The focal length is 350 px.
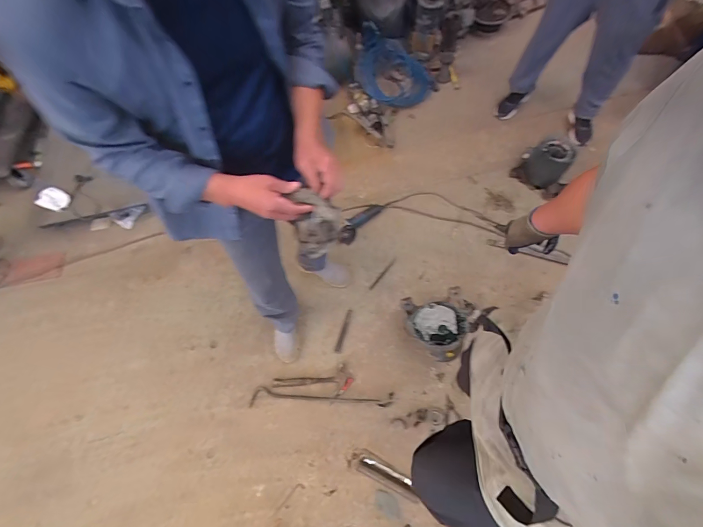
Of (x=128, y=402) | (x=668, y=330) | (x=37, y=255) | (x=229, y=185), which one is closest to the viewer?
(x=668, y=330)

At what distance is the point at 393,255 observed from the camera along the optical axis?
1601 mm

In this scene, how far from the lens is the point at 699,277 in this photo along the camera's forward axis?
0.205m

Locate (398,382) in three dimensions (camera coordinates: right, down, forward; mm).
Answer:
(188, 474, 1400)

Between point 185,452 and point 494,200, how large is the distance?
5.506ft

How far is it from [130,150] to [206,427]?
1.171 meters

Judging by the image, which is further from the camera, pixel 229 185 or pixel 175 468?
pixel 175 468

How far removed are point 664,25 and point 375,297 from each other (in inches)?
65.07

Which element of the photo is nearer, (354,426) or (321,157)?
(321,157)

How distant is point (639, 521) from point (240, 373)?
4.660ft

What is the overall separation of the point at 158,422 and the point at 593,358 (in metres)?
1.601

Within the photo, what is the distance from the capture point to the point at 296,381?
4.698 ft

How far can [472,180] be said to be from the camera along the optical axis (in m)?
1.618

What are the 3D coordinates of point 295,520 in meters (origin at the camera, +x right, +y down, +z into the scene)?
(-0.199, 0.917, 1.258)

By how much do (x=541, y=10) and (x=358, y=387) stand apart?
174.5cm

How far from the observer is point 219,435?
4.571 ft

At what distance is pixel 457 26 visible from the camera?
1.414m

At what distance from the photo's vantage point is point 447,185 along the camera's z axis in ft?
5.343

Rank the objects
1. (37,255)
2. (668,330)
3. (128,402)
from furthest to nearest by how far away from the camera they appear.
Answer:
(37,255)
(128,402)
(668,330)

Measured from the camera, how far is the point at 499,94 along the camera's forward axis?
1644 mm

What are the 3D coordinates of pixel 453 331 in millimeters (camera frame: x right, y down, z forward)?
(391, 264, 1356)

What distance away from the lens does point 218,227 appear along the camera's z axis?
0.930 metres
